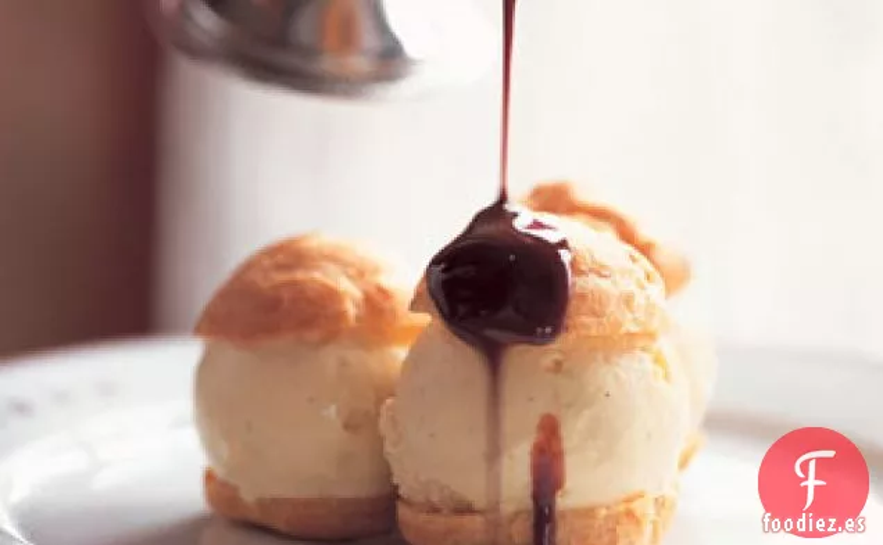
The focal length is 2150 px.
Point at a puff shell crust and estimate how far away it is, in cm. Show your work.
Pixel: (600, 290)
Edges: (425, 279), (664, 298)
Size in pixels = sqrt((664 - 425)^2 + (298 - 279)^2) = 240 px
Actual size ≈ 5.1 cm
Depth = focal length * actual size / size in pixels = 2150 * 5.1 / 240 = 45.7 cm
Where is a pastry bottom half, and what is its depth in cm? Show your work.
Pixel: (303, 512)
Edges: (206, 499), (394, 523)
Size in pixels = sqrt((394 - 206)^2 + (523 - 499)^2) = 190 px
Actual size ≈ 4.4 cm
Depth = focal length * actual size / size in pixels = 2150 * 4.4 / 190 = 49.8 cm
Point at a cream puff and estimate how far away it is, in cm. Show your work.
Pixel: (303, 390)
Edges: (292, 534), (311, 235)
Size in pixels = sqrt((311 - 292)^2 + (534 - 235)^2) = 300 px
Actual size ≈ 6.9 cm
Depth = focal length * actual size / size in pixels = 2150 * 6.9 / 300 = 49.5 cm
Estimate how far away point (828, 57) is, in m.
0.624
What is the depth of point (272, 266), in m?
0.499
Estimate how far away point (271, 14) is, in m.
0.559
